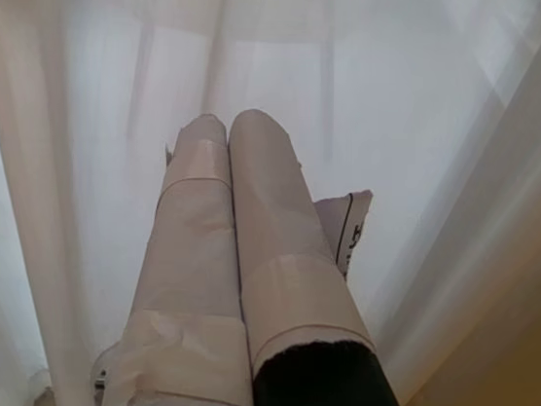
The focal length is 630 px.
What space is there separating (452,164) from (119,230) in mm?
389

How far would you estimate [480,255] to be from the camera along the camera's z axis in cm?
75.2

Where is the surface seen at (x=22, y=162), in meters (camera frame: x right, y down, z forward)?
(-0.231, -0.038, 0.562)

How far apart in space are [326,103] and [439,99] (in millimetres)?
119

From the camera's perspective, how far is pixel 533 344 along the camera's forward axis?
2.891 feet

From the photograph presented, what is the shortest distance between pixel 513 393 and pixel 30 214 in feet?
2.357

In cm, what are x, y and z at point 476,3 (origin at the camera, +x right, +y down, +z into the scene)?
(18.7, -18.5, 61.0)

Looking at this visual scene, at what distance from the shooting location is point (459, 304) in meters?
0.795

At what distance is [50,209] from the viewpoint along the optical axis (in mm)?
611

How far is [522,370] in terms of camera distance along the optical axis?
92.1 centimetres

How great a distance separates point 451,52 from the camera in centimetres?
65.1

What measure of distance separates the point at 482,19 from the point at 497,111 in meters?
0.118

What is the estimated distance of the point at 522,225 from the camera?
0.696 meters

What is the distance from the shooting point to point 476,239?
2.522ft

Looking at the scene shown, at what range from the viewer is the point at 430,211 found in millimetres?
814

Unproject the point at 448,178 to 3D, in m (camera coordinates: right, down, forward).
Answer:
(0.203, -0.029, 0.777)
